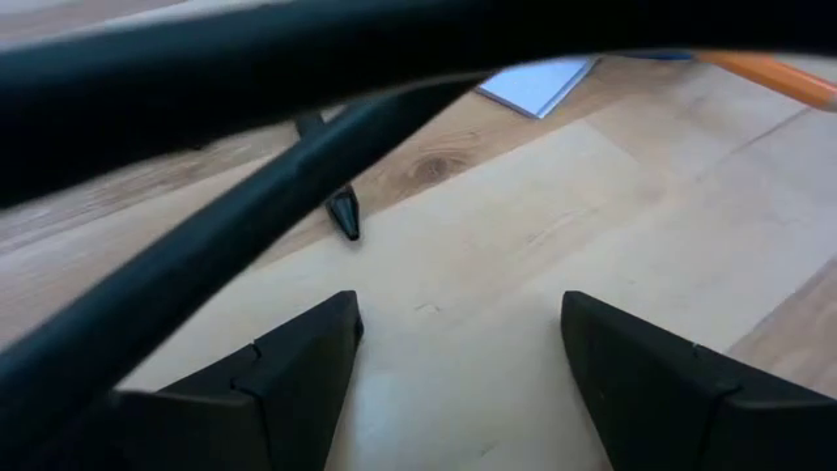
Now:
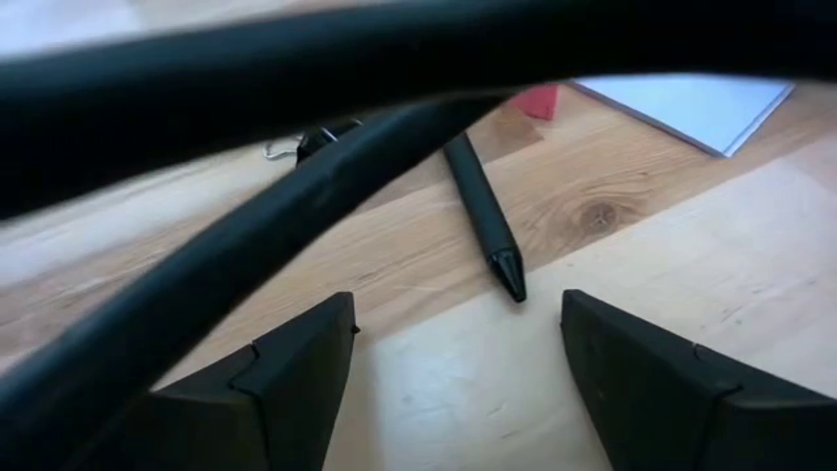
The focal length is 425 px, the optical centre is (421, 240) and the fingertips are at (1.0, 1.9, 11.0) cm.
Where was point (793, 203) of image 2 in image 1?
[588, 152]
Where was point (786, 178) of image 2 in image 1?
[584, 134]
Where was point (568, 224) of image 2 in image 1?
[404, 176]
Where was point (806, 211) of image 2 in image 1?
[598, 158]
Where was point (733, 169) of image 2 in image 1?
[543, 128]
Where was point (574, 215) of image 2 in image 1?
[411, 168]
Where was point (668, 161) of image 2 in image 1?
[493, 123]
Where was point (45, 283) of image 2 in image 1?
out of view
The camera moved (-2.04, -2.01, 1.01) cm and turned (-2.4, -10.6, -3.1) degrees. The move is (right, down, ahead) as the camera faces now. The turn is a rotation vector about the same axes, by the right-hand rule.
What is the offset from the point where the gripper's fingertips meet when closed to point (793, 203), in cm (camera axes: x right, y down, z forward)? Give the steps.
Same point in image 1: (588, 152)
Lens distortion: small
With the camera's turn undone = (588, 152) rotated by (2.4, 10.6, 3.1) degrees = (695, 136)
Parallax in x = 695 − 793 = -98 px
Pixels from centre = 695 − 421 = 274 px
Depth = (focal length × move right − pixels from centre × move ahead) / parallax = (425 × (-2.04) − 274 × 1.01) / (-98) = (-867 − 276.74) / (-98) = -1143.74 / (-98) = 11.7 cm
Right of the camera = (x − centre x) × depth / focal length = (793 − 421) × 11.7 / 425 = 10.2 cm
Down from the camera = (y − centre y) × depth / focal length = (203 − 240) × 11.7 / 425 = -1.0 cm
From the fingertips = (right, down, depth) − fingertips = (10.2, -1.0, 11.7) − (1.0, 1.9, 11.0) = (9.2, -2.9, 0.7) cm
Between the fingers? no
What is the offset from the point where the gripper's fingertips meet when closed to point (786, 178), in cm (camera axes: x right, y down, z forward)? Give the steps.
Same point in image 1: (584, 134)
Lens distortion: small
With the camera's turn undone = (584, 134) rotated by (2.4, 10.6, 3.1) degrees = (692, 116)
Parallax in x = 692 − 786 = -94 px
Pixels from centre = 692 − 421 = 271 px
Depth = (focal length × move right − pixels from centre × move ahead) / parallax = (425 × (-2.04) − 271 × 1.01) / (-94) = (-867 − 273.71) / (-94) = -1140.71 / (-94) = 12.1 cm
Right of the camera ≈ 10.6 cm
Down from the camera ≈ -1.8 cm
From the fingertips = (right, down, depth) − fingertips = (10.6, -1.8, 12.1) − (1.0, 1.9, 11.0) = (9.6, -3.7, 1.1) cm
Between the fingers? no
